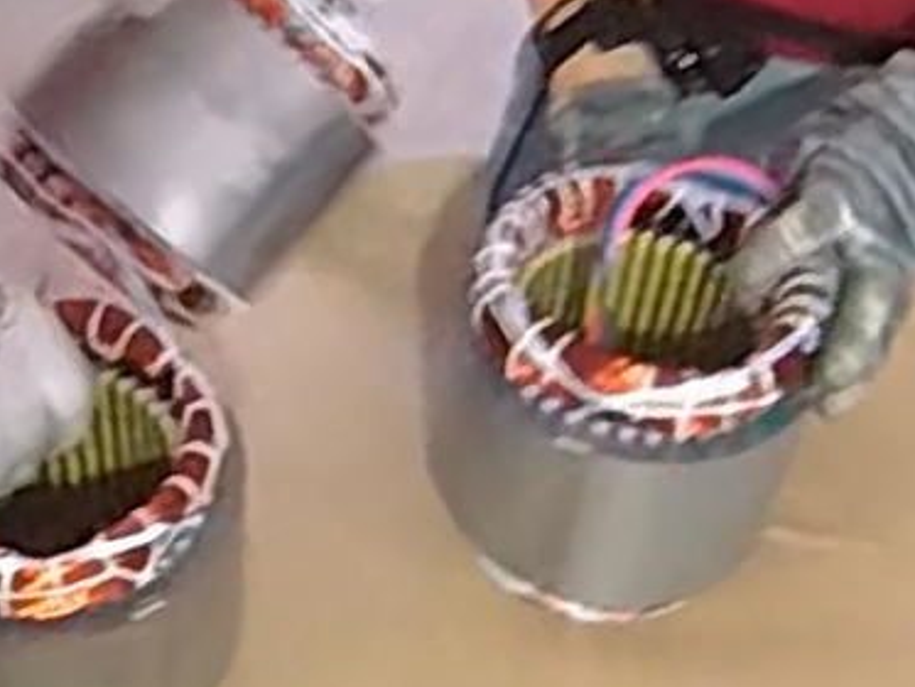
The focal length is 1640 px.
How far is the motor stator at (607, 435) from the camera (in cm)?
73.3
